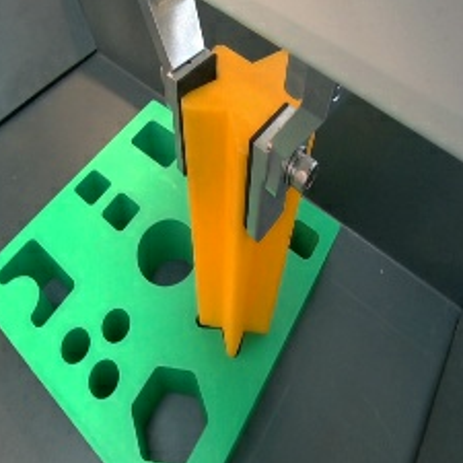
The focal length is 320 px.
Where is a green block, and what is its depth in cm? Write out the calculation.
Location: (77, 295)
Edges: (63, 189), (261, 387)
Size in the image = sqrt((261 - 63)^2 + (387 - 189)^2) = 280 px
True size ≈ 22.4 cm
Distance = focal length * true size / size in the image = 320 * 22.4 / 280 = 25.6 cm
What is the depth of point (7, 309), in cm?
25.1
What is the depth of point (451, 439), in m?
0.237
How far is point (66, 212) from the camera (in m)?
0.293
